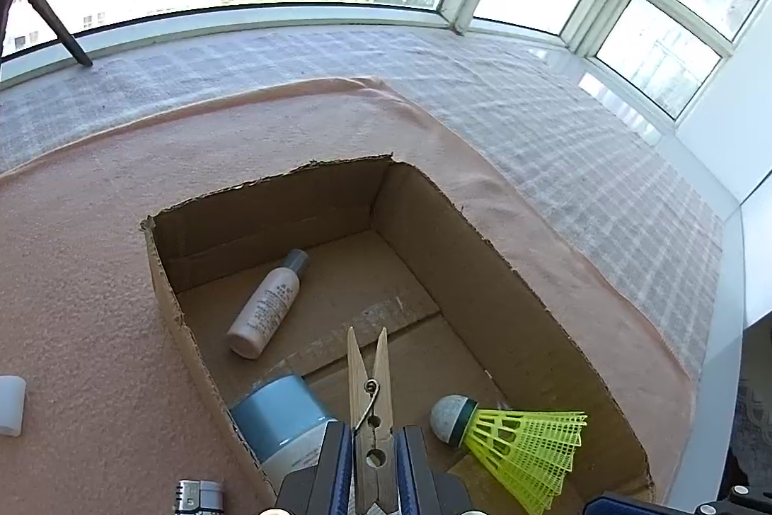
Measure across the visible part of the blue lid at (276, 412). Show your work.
Physical size ≈ 2.8 cm
Opposite edges: (260, 387), (293, 439)
Apparent size = √((293 - 260)² + (439 - 387)²) = 62 px
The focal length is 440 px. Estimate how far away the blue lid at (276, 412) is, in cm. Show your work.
Distance from the camera = focal length · physical size / apparent size = 440 · 2.8 / 62 = 19.9 cm
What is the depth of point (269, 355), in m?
0.230
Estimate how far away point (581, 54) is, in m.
1.165
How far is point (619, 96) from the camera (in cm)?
100.8
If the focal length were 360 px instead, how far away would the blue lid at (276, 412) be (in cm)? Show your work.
Distance from the camera = focal length · physical size / apparent size = 360 · 2.8 / 62 = 16.3 cm
